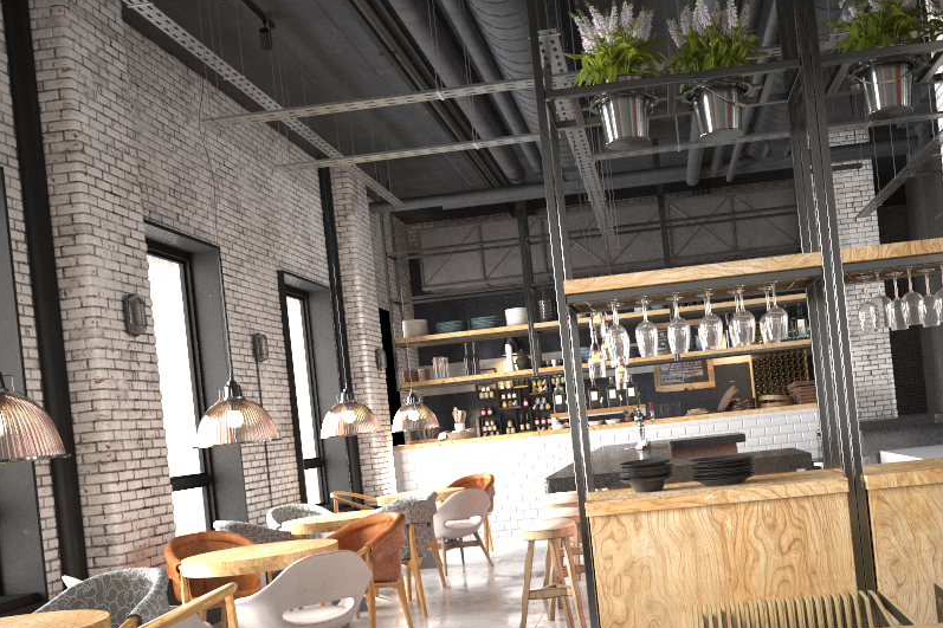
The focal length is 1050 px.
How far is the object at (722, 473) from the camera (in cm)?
489.0
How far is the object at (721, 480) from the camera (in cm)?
489.1
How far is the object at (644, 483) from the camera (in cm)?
493.6
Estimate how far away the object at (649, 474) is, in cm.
493.7
